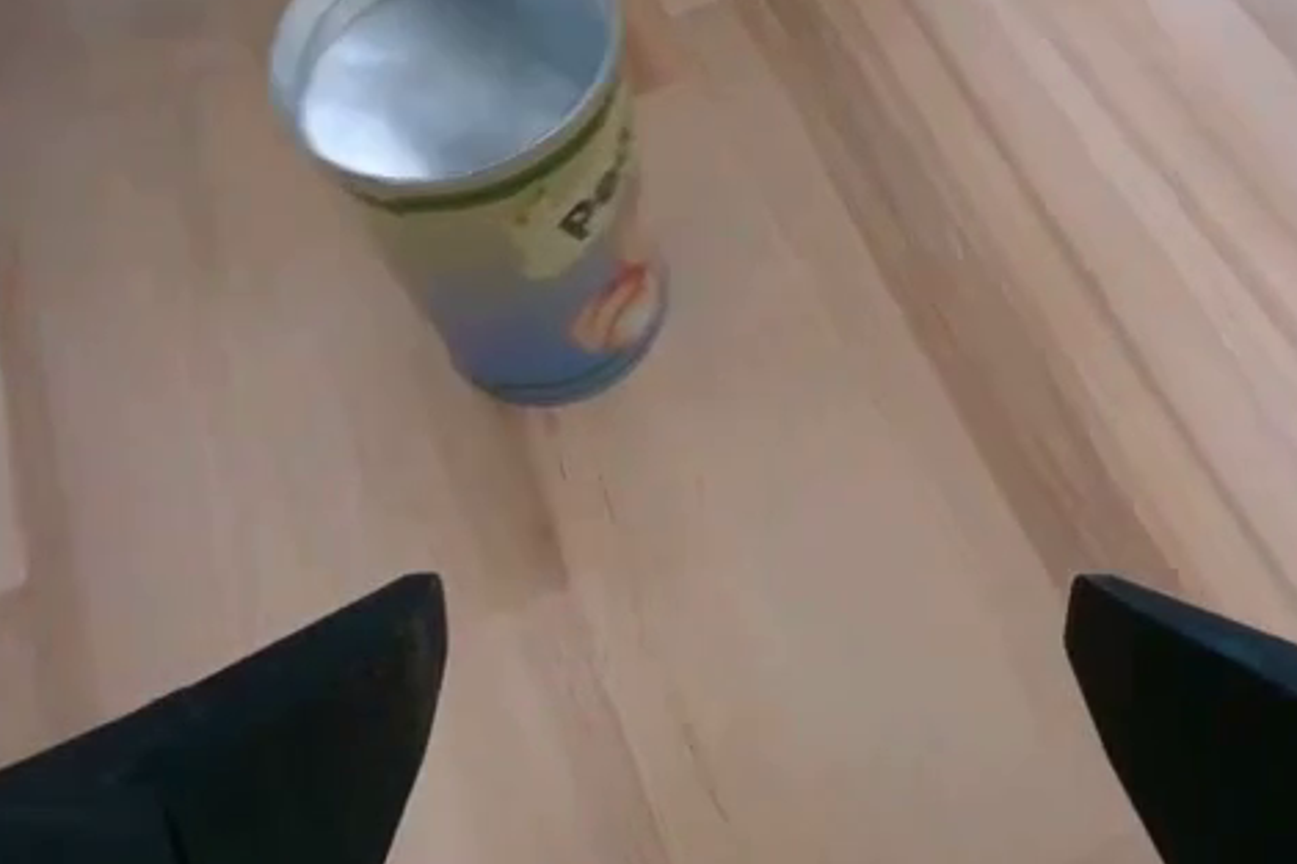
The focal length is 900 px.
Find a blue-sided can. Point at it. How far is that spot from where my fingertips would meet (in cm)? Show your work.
Where the fingertips would meet: pixel (773, 606), depth: about 10.9 cm
Blue-sided can: pixel (451, 48), depth: about 17.3 cm
Ahead = object depth - fingertip depth = 17.3 - 10.9 = 6.4 cm
Right of the fingertips: about -5.6 cm
Down from the fingertips: about -9.7 cm
Straight-line distance = sqrt(ahead^2 + right^2 + down^2) = sqrt(6.4^2 + (-5.6)^2 + (-9.7)^2) = 12.9 cm
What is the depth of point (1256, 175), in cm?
25.6
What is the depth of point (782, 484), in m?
0.235
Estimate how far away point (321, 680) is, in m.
0.076
